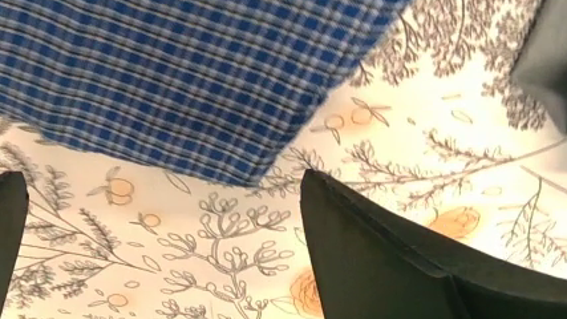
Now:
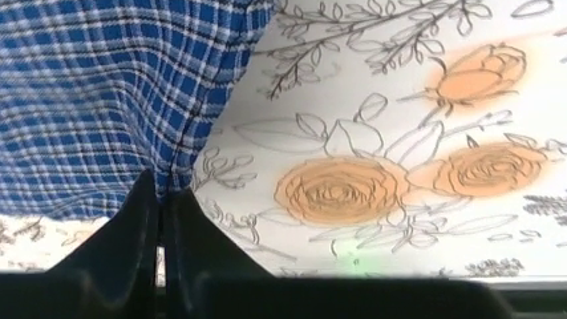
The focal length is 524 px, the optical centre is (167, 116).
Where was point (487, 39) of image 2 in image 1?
[465, 203]
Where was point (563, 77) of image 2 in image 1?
[494, 234]
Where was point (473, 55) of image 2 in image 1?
[454, 210]
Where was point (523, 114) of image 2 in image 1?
hidden
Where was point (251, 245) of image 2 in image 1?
out of view
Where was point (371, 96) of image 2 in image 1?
hidden
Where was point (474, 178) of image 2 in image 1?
hidden
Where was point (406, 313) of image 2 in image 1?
on the gripper
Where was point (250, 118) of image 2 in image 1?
hidden
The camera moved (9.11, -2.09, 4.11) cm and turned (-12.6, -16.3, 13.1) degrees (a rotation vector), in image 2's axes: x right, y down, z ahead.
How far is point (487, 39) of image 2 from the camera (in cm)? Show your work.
Same point in image 1: (465, 203)
Lens distortion: small
Without the rotation = (465, 203) rotated by (12.6, 16.3, -13.1) degrees = (710, -13)
Shift in x = 710 - 487 = 223 px
Pixels from centre = 710 - 167 = 543 px
Depth = (focal length * move right - pixels from centre * move ahead) / shift = (524 * 9.11 - 543 * 4.11) / 223 = (4773.64 - 2231.73) / 223 = 2541.91 / 223 = 11.4 cm
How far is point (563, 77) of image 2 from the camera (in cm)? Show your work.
Same point in image 1: (494, 234)
Lens distortion: too large to triangulate
Depth by eye ~ 11.7 cm
